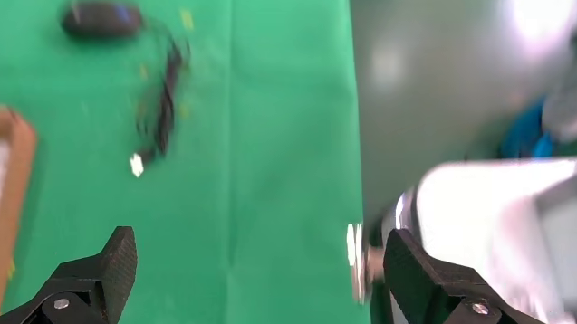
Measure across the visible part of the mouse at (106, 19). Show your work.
Real size ≈ 10.0 cm
Edges: (62, 19), (141, 19)
Apparent size = 141 − 62 = 79 px
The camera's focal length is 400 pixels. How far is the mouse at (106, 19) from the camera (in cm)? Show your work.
Distance = focal length × real size / apparent size = 400 × 10.0 / 79 = 50.6 cm
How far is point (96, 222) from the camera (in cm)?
44.0
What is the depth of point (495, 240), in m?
0.423
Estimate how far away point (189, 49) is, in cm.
51.7
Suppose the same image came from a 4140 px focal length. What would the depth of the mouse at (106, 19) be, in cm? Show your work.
Distance = focal length × real size / apparent size = 4140 × 10.0 / 79 = 524.1 cm
